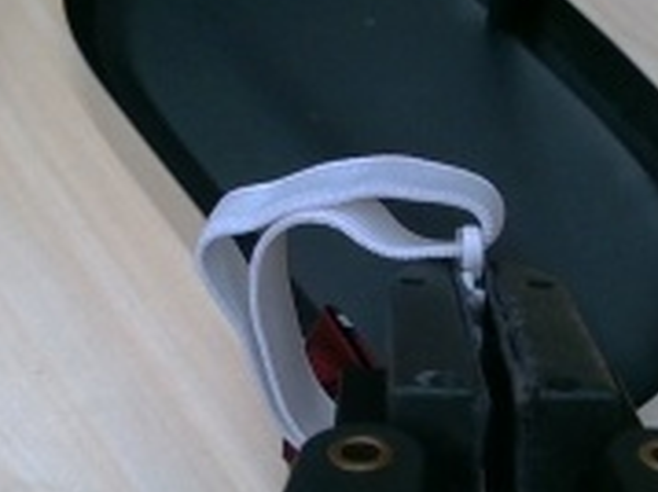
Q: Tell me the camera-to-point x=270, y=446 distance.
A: 288 millimeters
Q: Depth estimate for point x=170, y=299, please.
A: 311 millimeters
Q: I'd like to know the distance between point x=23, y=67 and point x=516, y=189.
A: 215 millimeters
